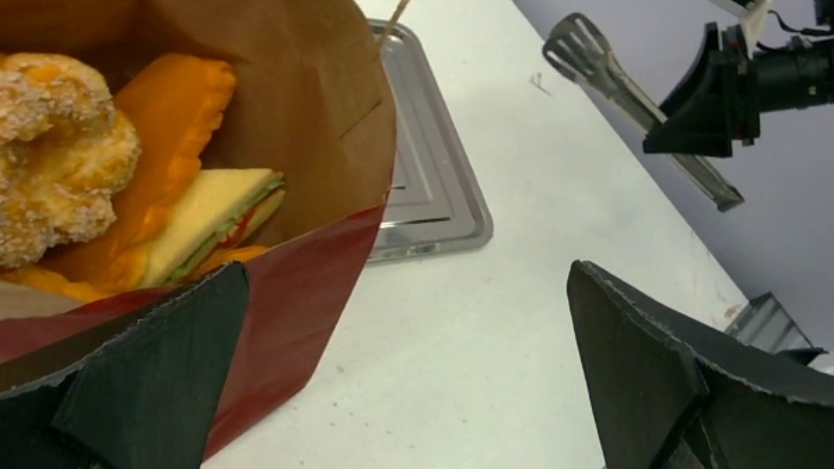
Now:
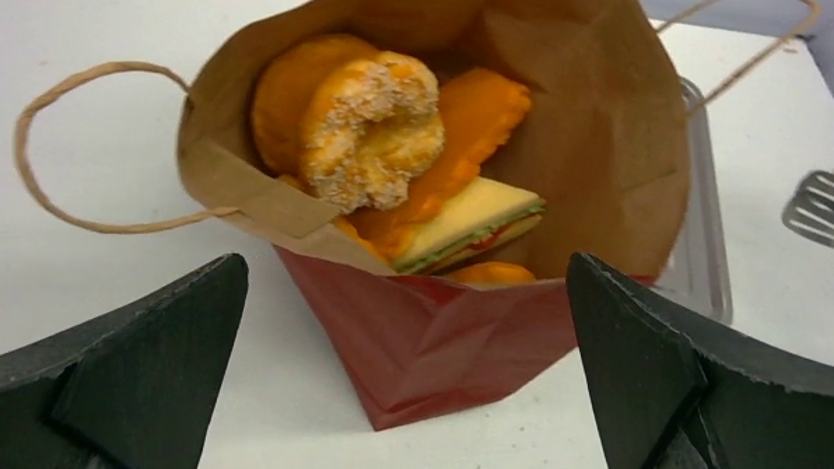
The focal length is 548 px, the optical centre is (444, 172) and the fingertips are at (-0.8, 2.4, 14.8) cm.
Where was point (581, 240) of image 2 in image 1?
[321, 199]
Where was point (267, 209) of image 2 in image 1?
out of view
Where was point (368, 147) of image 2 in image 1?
[41, 175]
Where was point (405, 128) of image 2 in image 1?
[82, 139]
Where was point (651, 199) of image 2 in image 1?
[366, 135]
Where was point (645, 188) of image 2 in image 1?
[360, 126]
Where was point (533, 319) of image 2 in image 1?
[287, 295]
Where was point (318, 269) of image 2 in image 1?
[5, 339]
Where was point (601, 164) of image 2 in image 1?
[318, 118]
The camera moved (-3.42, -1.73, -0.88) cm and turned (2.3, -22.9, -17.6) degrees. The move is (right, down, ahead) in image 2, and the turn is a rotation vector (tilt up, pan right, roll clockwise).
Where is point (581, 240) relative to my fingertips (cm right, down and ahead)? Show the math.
Same point in image 1: (321, 199)
Lens distortion: small
Without the rotation = (321, 199) rotated by (-2.3, 22.9, 17.6) degrees = (534, 216)
Parallax in x = 534 - 581 = -47 px
Pixels from centre = 534 - 444 = 90 px
Depth = (focal length * move right - pixels from centre * move ahead) / parallax = (548 * (-3.42) - 90 * (-0.88)) / (-47) = (-1874.16 - (-79.2)) / (-47) = -1794.96 / (-47) = 38.2 cm
Right of the camera = (x - centre x) * depth / focal length = (581 - 444) * 38.2 / 548 = 9.6 cm
Down from the camera = (y - centre y) * depth / focal length = (240 - 172) * 38.2 / 548 = 4.7 cm
Offset = (right, down, depth) - fingertips = (9.6, 4.7, 38.2) - (-0.8, 2.4, 14.8) = (10.4, 2.3, 23.4) cm
Between the fingers? no
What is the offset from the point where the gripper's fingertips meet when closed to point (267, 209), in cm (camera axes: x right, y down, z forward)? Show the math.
Same point in image 1: out of view, so can't triangulate
Depth by eye ~ 27.5 cm
Right of the camera = (x - centre x) * depth / focal length = (267 - 444) * 27.5 / 548 = -8.9 cm
Down from the camera = (y - centre y) * depth / focal length = (209 - 172) * 27.5 / 548 = 1.9 cm
Offset = (right, down, depth) - fingertips = (-8.9, 1.9, 27.5) - (-0.8, 2.4, 14.8) = (-8.1, -0.5, 12.7) cm
Between the fingers? no
